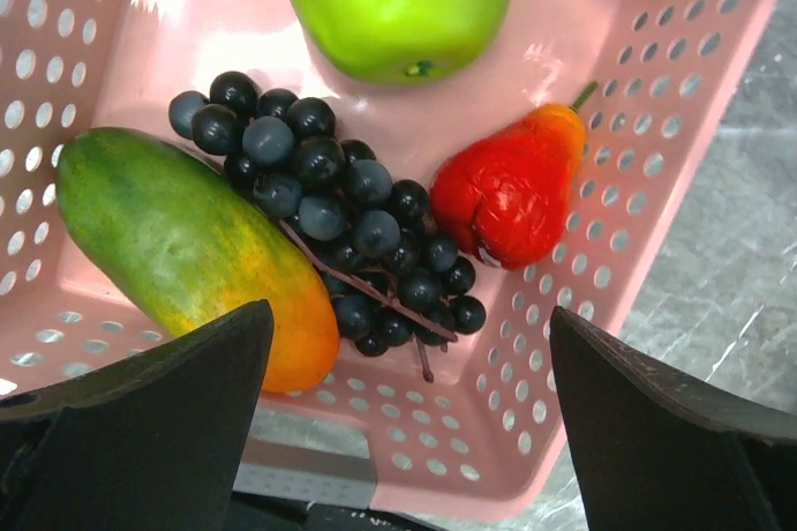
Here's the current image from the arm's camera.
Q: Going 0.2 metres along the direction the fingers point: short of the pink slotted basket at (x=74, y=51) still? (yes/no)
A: no
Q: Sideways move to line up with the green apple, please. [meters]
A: left by 0.003 metres
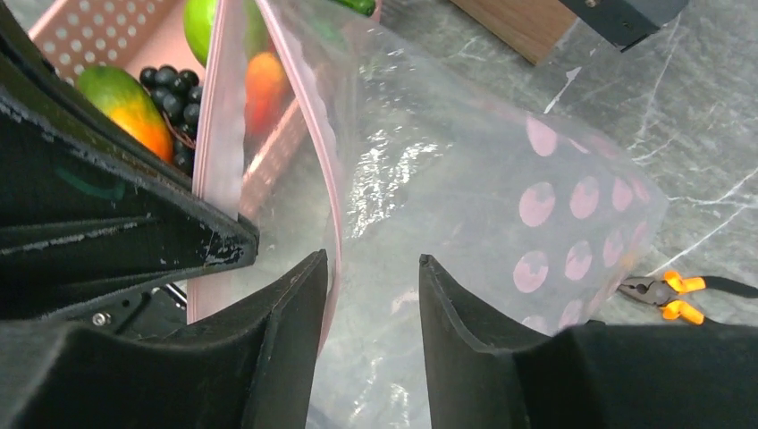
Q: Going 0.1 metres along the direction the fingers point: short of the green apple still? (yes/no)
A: yes
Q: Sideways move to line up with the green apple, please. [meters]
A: left by 0.152 metres
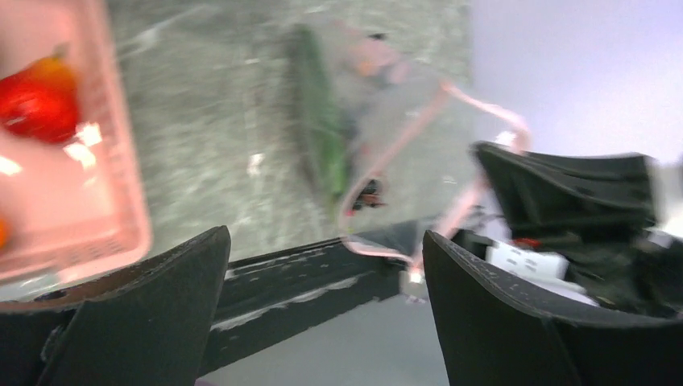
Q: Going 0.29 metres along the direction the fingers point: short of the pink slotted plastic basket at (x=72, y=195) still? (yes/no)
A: no
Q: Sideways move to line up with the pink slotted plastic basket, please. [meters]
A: left by 0.249 metres
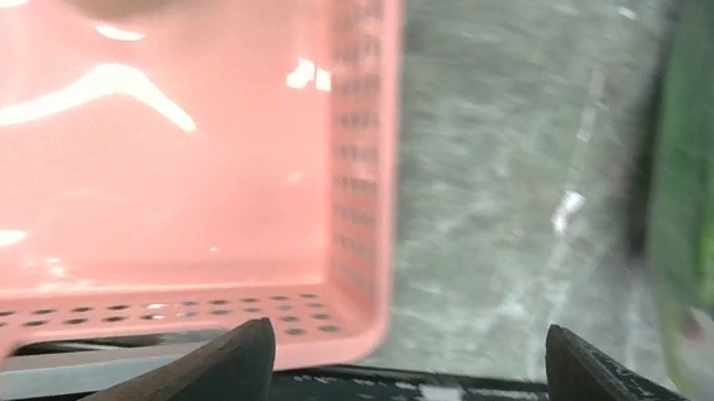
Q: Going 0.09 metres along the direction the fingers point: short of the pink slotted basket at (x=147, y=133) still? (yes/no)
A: yes
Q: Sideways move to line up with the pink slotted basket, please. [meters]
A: left by 0.132 metres
